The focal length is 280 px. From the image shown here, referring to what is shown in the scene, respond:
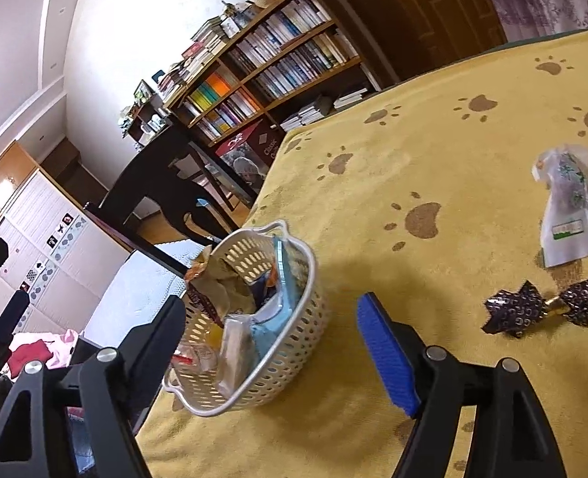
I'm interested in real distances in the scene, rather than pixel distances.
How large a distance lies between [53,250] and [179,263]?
3.512 metres

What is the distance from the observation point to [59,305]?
2752 millimetres

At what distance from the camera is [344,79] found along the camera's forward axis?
1.566 m

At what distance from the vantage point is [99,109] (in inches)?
111.31

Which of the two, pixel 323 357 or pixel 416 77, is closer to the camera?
pixel 323 357

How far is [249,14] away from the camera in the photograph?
1.258 metres

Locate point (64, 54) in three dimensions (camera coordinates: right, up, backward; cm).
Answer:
(-290.4, 234.6, -207.4)

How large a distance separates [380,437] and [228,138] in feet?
7.717

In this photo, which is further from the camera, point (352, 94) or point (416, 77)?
point (352, 94)

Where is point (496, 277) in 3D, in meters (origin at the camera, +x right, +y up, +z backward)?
(0.155, -0.031, -0.172)

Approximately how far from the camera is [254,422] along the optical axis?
21.5 centimetres

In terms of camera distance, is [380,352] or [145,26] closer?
[380,352]

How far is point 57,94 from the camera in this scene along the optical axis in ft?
8.644

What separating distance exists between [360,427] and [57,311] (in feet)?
13.820

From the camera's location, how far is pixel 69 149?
3.951 meters

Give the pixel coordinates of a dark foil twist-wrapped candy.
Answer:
[543,308]

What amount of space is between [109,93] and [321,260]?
3.585 metres

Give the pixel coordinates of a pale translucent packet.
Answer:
(570, 205)

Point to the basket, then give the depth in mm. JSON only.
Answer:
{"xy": [297, 333], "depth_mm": 185}

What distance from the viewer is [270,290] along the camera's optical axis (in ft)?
0.809
